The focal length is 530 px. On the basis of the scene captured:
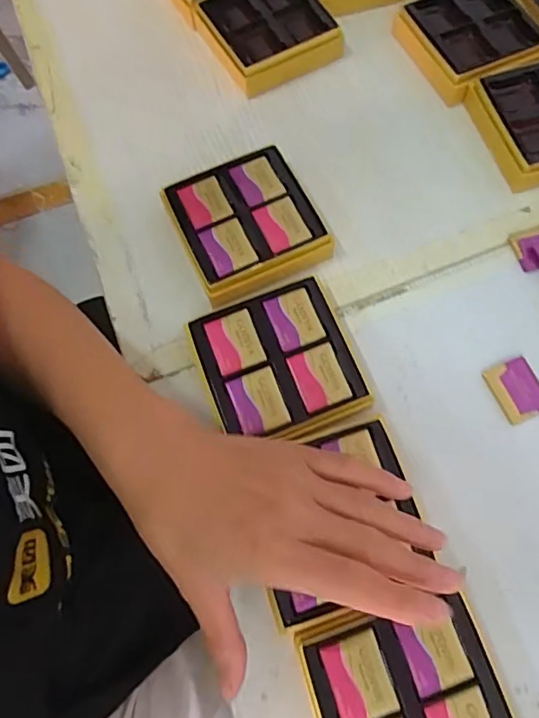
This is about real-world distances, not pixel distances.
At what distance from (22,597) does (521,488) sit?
292mm

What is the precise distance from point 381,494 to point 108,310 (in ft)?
0.774

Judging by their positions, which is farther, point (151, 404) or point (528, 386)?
point (528, 386)

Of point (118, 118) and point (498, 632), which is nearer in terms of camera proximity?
point (498, 632)

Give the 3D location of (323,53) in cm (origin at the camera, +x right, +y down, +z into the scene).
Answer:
(4.9, -27.0, 44.8)

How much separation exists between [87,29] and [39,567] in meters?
0.520

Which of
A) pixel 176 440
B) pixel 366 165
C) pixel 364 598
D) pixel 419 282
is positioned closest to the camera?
pixel 364 598

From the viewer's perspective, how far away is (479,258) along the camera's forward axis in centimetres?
38.6

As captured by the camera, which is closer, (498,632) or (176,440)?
(176,440)

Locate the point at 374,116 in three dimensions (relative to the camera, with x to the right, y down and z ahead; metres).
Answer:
(0.093, -0.213, 0.445)

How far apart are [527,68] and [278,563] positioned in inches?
16.67

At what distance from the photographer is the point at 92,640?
414mm

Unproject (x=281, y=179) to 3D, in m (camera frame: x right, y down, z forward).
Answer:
(0.010, -0.135, 0.388)

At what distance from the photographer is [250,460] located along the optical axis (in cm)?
27.0

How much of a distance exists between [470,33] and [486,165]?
0.124m

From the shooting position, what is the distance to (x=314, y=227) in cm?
37.1

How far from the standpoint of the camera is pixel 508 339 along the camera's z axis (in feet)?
1.181

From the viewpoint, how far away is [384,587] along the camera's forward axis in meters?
0.242

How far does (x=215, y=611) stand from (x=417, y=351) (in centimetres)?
20.7

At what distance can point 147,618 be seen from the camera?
44.9cm

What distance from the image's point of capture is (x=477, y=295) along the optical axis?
1.230 ft

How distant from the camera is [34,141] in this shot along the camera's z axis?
150.7 cm

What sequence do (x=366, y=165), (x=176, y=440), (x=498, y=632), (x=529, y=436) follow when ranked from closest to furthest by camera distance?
1. (x=176, y=440)
2. (x=498, y=632)
3. (x=529, y=436)
4. (x=366, y=165)
